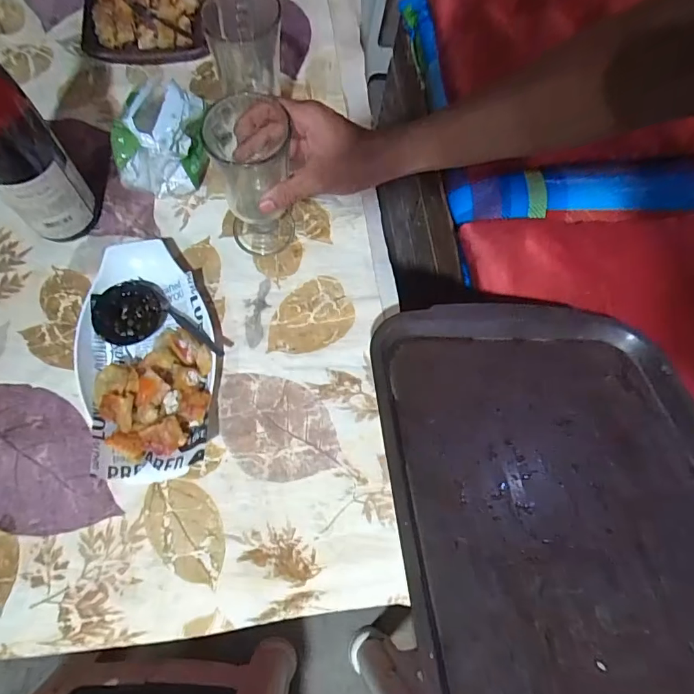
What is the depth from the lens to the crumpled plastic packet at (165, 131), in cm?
46.5
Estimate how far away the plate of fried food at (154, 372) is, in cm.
42.7
